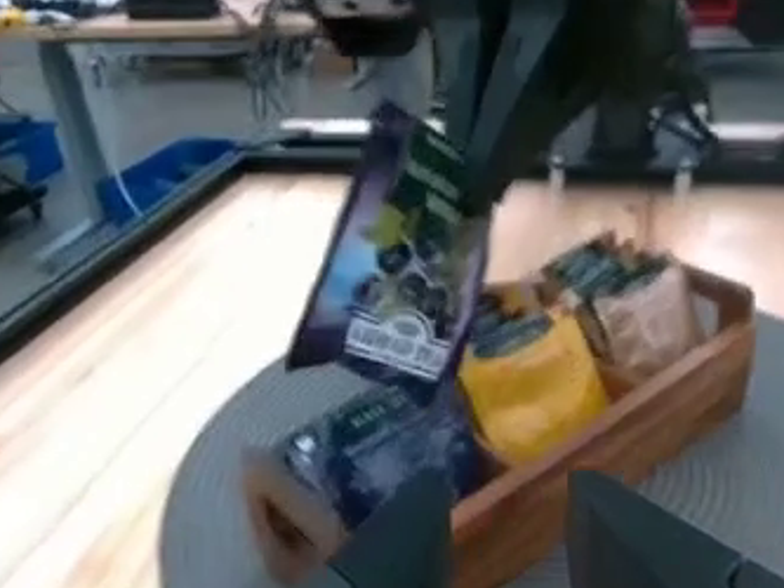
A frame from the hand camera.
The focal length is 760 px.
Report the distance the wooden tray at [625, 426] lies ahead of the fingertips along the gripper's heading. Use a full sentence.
In the gripper's forward direction, the gap from the tips to the wooden tray at [625, 426] measures 7.7 inches.
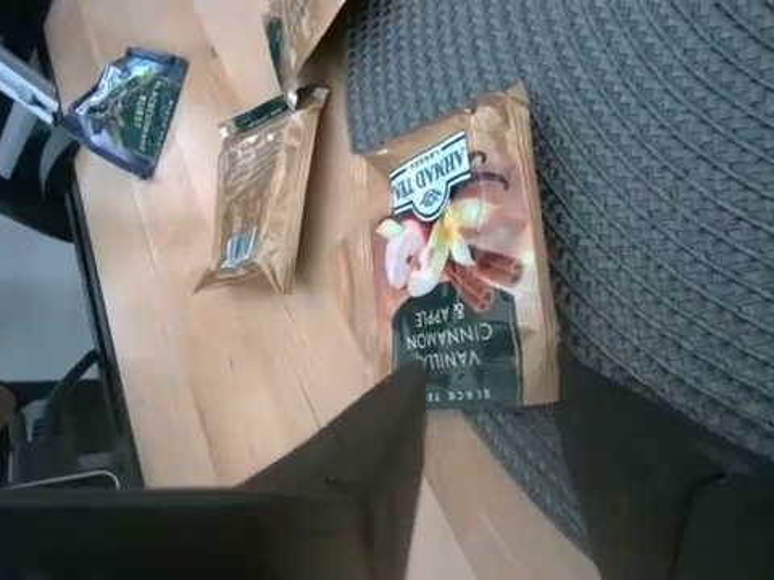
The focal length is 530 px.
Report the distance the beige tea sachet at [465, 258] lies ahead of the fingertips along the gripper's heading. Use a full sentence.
In the gripper's forward direction, the gap from the tips to the beige tea sachet at [465, 258] measures 0.5 inches.
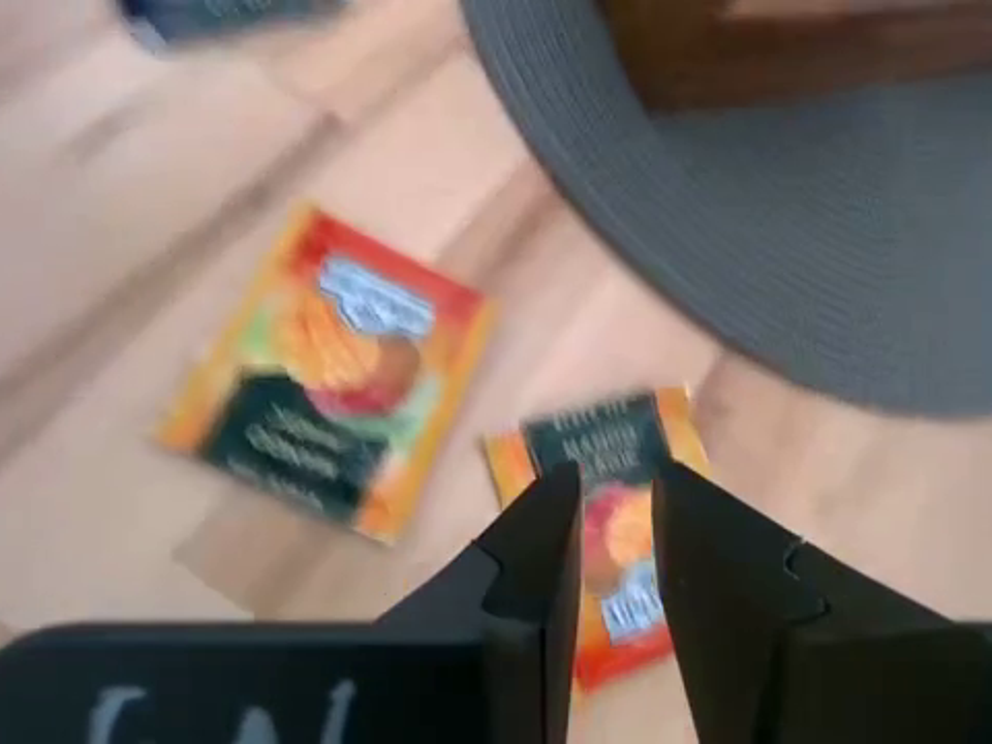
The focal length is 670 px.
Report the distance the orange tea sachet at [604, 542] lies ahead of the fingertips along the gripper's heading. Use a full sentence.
In the gripper's forward direction, the gap from the tips to the orange tea sachet at [604, 542] measures 2.7 inches.
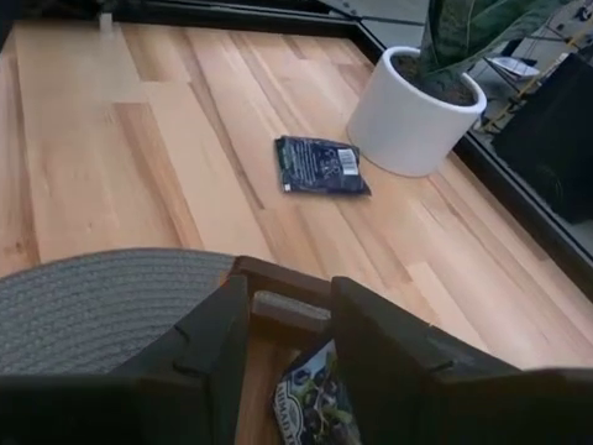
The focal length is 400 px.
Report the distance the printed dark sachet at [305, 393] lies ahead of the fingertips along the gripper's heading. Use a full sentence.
In the gripper's forward direction, the gap from the tips to the printed dark sachet at [305, 393] measures 1.5 inches.
